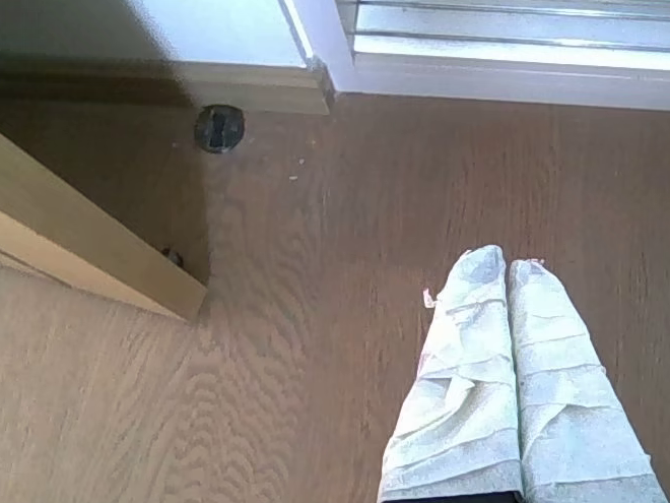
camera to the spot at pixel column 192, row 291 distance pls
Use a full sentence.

The photo places the spot at pixel column 192, row 291 at a depth of 74.0 cm.

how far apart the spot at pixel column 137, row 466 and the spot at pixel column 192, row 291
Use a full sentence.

The spot at pixel column 137, row 466 and the spot at pixel column 192, row 291 are 20.4 cm apart.

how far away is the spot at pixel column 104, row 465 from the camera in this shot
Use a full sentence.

Seen from the camera, the spot at pixel column 104, row 465 lies at a depth of 75.6 cm.

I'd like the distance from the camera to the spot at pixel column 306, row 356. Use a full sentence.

The spot at pixel column 306, row 356 appears at a camera distance of 75.1 cm.

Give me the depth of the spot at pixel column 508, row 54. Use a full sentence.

The spot at pixel column 508, row 54 sits 74.9 cm from the camera.

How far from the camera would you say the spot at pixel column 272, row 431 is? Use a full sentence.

The spot at pixel column 272, row 431 has a depth from the camera of 73.0 cm.

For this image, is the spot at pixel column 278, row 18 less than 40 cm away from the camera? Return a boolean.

false

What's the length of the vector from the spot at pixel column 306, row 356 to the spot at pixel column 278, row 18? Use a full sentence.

The distance from the spot at pixel column 306, row 356 to the spot at pixel column 278, row 18 is 35.9 cm.

